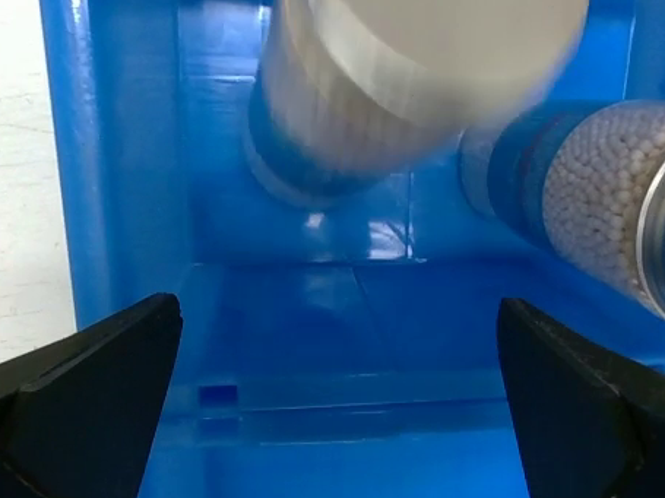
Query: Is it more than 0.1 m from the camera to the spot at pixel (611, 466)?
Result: no
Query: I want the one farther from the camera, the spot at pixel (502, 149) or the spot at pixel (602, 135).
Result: spot at pixel (502, 149)
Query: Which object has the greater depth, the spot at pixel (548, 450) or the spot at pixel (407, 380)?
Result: spot at pixel (407, 380)
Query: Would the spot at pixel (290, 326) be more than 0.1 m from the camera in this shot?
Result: yes
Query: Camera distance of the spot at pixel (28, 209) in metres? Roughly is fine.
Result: 0.26
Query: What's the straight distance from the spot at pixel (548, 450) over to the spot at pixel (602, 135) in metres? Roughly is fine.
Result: 0.10
